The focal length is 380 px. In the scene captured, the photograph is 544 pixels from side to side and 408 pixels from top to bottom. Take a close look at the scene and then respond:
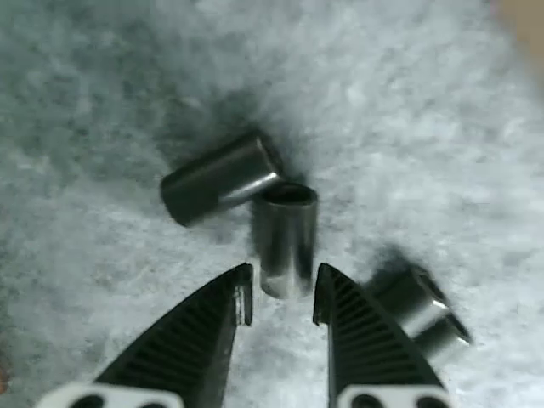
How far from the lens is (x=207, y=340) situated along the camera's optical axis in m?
0.092

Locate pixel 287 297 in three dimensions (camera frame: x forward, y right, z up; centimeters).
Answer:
(12.1, 0.2, -2.9)

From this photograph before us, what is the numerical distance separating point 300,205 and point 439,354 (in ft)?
0.237

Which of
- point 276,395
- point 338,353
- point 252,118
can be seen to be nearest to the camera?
point 338,353

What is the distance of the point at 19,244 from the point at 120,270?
35 millimetres

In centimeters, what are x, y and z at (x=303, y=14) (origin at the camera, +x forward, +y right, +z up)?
(10.1, 0.6, 5.0)

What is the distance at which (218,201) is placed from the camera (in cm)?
11.0

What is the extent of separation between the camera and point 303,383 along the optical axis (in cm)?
15.7

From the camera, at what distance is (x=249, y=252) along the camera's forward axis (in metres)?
0.132

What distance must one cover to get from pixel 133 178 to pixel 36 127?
31mm

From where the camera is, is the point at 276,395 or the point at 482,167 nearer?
the point at 482,167

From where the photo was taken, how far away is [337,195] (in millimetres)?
123

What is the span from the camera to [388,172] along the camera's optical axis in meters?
0.119

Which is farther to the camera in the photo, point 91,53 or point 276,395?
point 276,395

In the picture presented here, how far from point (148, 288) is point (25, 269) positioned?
0.142 ft

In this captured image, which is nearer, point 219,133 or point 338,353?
point 338,353

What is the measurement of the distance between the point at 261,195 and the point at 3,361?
13.4cm

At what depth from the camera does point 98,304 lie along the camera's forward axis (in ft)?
0.466

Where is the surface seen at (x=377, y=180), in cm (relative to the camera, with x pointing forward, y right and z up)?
(12.0, 3.0, 0.8)

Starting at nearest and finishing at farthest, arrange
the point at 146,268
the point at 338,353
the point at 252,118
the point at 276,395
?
1. the point at 338,353
2. the point at 252,118
3. the point at 146,268
4. the point at 276,395

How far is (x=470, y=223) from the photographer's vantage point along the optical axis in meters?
0.126

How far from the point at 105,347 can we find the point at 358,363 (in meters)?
0.110

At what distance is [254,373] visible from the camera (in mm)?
155
